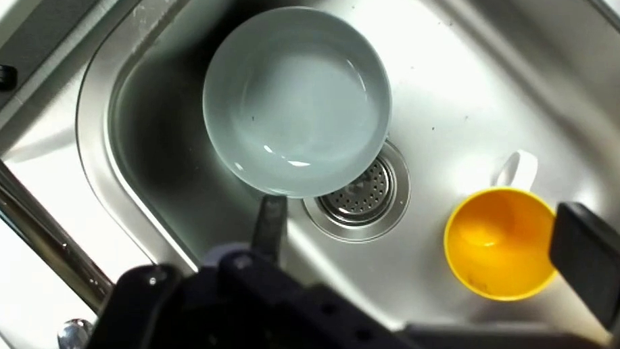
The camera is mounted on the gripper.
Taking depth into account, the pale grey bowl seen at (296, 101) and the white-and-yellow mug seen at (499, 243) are 10.1 in apart.
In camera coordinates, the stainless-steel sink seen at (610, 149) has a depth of 18.3 in.
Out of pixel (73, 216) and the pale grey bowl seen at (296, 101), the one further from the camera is the pale grey bowl seen at (296, 101).
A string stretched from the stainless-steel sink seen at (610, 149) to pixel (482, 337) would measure 17.7 in.
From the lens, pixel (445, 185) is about 20.2 in away.
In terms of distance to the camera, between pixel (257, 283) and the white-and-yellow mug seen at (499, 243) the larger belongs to the white-and-yellow mug seen at (499, 243).
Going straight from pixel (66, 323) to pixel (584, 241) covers 15.2 in.
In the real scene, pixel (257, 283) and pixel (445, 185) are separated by 17.0 in, point to point.
